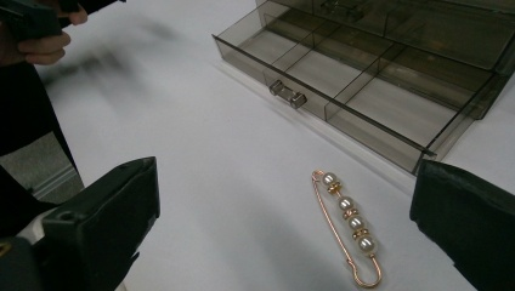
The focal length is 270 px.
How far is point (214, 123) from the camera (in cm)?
24.0
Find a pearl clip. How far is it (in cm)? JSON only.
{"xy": [362, 237], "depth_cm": 14.8}
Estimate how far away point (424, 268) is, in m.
0.14
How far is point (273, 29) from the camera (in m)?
0.30
